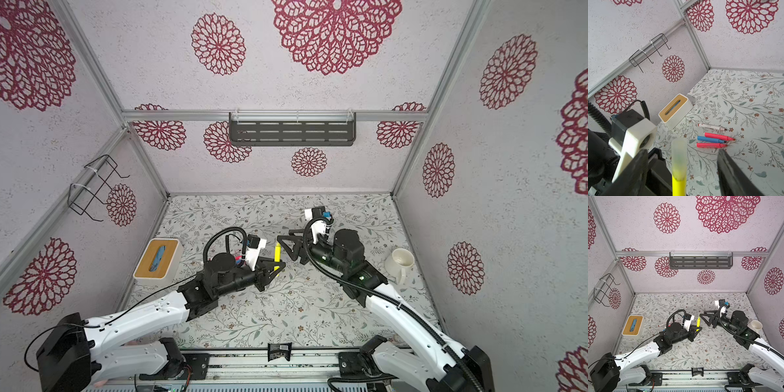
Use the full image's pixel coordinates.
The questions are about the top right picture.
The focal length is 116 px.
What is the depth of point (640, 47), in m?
0.666
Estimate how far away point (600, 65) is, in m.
0.586
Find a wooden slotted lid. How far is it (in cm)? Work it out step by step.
Location: (675, 110)
Edges: (661, 118), (684, 96)
Size in the image = sqrt((684 - 661)**2 + (118 - 96)**2) = 32 px
Physical size ~ 17.0 cm
Depth = focal length * physical size / size in the image = 116 * 17.0 / 32 = 61.6 cm
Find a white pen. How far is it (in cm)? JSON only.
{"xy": [711, 127], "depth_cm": 48.0}
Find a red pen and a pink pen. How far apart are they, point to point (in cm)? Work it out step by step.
Red pen: pixel (718, 136), depth ~ 43.5 cm
Pink pen: pixel (710, 145), depth ~ 42.7 cm
Gap in the image plane ~ 4.2 cm
Depth gap = 43.5 - 42.7 = 0.8 cm
Straight-line distance = sqrt(gap in the image plane**2 + depth gap**2) = sqrt(4.2**2 + 0.8**2) = 4.3 cm
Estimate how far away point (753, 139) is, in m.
0.377
